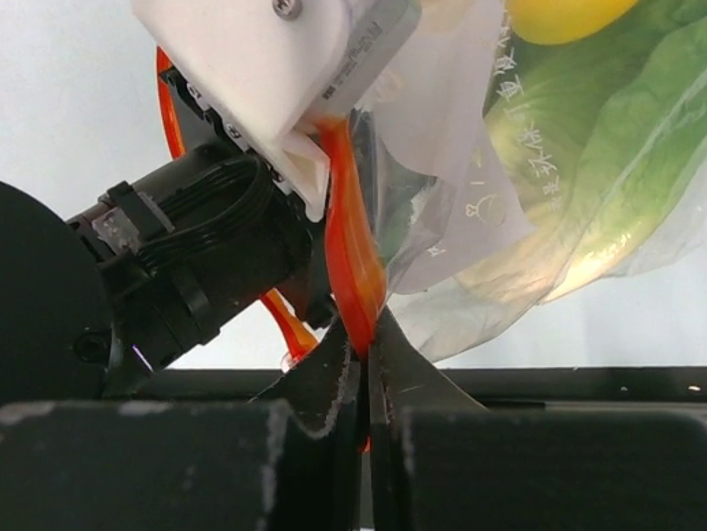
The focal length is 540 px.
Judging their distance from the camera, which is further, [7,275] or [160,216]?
[160,216]

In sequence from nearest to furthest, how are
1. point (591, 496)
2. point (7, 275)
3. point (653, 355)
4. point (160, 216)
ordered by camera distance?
point (591, 496), point (7, 275), point (160, 216), point (653, 355)

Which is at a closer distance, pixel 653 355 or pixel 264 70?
pixel 264 70

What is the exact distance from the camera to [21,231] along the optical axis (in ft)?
0.473

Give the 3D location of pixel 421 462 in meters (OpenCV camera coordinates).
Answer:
(0.004, 0.012, 0.032)

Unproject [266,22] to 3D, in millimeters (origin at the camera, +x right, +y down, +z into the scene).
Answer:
(-20, -57, 123)

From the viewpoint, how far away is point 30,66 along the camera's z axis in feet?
1.308

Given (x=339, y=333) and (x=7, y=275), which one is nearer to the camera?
(x=339, y=333)

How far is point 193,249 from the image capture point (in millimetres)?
172

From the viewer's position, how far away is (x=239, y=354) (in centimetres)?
45.2

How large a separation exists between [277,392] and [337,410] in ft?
0.051

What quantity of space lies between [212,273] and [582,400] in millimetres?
301

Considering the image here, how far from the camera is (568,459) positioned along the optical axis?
0.032 metres

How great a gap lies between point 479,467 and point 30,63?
1.554 ft

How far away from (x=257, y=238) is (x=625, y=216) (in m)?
0.214

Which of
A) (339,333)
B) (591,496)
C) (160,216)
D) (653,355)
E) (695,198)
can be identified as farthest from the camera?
(653,355)

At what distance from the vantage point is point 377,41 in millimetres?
133

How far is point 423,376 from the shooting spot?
3.59 inches

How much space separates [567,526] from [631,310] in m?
0.356

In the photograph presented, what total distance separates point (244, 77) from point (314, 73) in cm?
1.7

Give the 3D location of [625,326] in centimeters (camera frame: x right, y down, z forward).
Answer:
(18.1, 4.0, 34.8)

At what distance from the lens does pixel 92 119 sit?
15.76 inches

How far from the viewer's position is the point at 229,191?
0.183 metres
